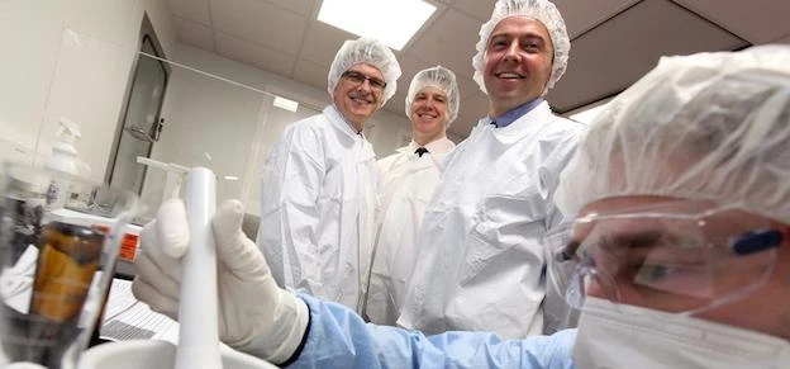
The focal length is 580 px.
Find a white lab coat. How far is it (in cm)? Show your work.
Position in the image: (491, 228)
Edge pixels: (448, 330), (545, 102)
Span in the image = √((545 − 448)² + (330 − 102)²) = 248 px
Physical span ≈ 59.6 cm
Distance = focal length × physical span / span in the image = 580 × 59.6 / 248 = 139.4 cm
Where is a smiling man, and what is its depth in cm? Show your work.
Position in the image: (327, 183)
Edge pixels: (304, 289), (362, 38)
Span in the image = √((362 − 304)² + (289 − 38)²) = 258 px
Physical span ≈ 81.2 cm
Distance = focal length × physical span / span in the image = 580 × 81.2 / 258 = 182.5 cm
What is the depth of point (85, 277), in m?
0.588
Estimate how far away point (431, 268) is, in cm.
143.2
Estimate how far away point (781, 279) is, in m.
0.711
